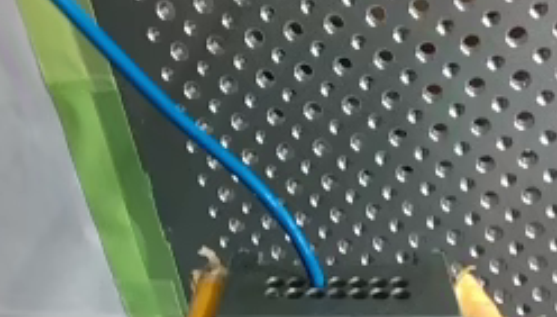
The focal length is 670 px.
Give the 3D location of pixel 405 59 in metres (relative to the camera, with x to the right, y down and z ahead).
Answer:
(0.060, -0.046, 0.318)

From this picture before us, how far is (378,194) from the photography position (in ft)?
1.154

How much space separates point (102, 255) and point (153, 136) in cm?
9.5

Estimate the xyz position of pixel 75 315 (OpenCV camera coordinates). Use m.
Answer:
(-0.133, 0.104, 0.450)

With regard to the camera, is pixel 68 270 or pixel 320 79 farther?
pixel 68 270

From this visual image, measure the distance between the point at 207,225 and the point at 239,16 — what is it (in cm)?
12.2

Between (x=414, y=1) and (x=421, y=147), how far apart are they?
72mm

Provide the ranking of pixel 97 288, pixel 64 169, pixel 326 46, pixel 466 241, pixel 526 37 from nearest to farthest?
1. pixel 526 37
2. pixel 326 46
3. pixel 466 241
4. pixel 64 169
5. pixel 97 288

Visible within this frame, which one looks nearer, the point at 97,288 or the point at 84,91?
the point at 84,91

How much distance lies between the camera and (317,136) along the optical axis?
1.134ft

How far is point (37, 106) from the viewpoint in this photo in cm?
38.3

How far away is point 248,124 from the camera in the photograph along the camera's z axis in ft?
1.158

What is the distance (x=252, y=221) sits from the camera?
1.244ft

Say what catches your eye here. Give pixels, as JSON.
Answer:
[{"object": "cable", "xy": [174, 115]}]

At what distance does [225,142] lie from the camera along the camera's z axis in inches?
14.27

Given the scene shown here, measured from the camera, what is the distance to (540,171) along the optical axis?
32.4 centimetres

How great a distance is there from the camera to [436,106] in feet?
1.061

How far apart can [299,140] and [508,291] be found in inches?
5.53
